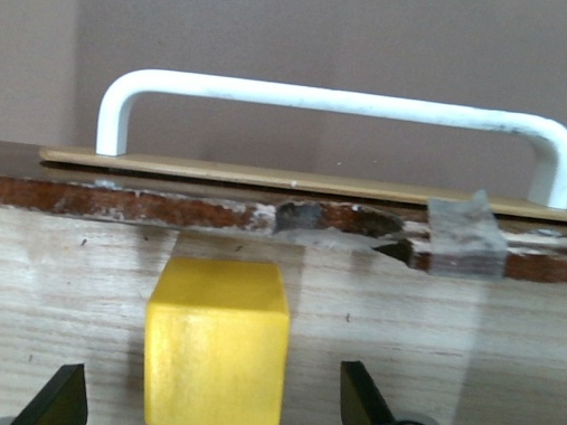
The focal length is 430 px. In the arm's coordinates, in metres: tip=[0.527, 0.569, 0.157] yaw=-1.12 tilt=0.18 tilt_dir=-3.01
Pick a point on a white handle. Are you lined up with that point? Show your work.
White handle: pixel (329, 106)
Going straight down, the gripper lands at: (213, 370)
Error right in the image ≈ 0.040 m
Error up in the image ≈ 0.097 m
Image right, in the arm's axes = (cos(yaw), sin(yaw)) = (cos(-1.12), sin(-1.12)) = (0.436, -0.900)
Image up, in the arm's axes = (-sin(yaw), cos(yaw)) = (0.900, 0.436)
Move = error right × image right + error up × image up = 0.040 × (0.436, -0.900) + 0.097 × (0.900, 0.436) = (0.105, 0.006) m
Goal = tip + move = (0.527, 0.569) + (0.105, 0.006) = (0.632, 0.575) m
Distance to move = √(0.105² + 0.006²) = 0.105 m
Lined up (within 0.02 m)? 0.105 ≥ 0.02, so no
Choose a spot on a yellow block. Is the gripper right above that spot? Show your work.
Yellow block: pixel (215, 346)
Going straight down, the gripper lands at: (213, 370)
Error right in the image ≈ 0.004 m
Error up in the image ≈ 0.024 m
Image right, in the arm's axes = (cos(yaw), sin(yaw)) = (cos(-1.12), sin(-1.12)) = (0.436, -0.900)
Image up, in the arm's axes = (-sin(yaw), cos(yaw)) = (0.900, 0.436)
Move = error right × image right + error up × image up = 0.004 × (0.436, -0.900) + 0.024 × (0.900, 0.436) = (0.023, 0.007) m
Goal = tip + move = (0.527, 0.569) + (0.023, 0.007) = (0.550, 0.576) m
Distance to move = √(0.023² + 0.007²) = 0.024 m
Lined up (within 0.02 m)? 0.024 ≥ 0.02, so no
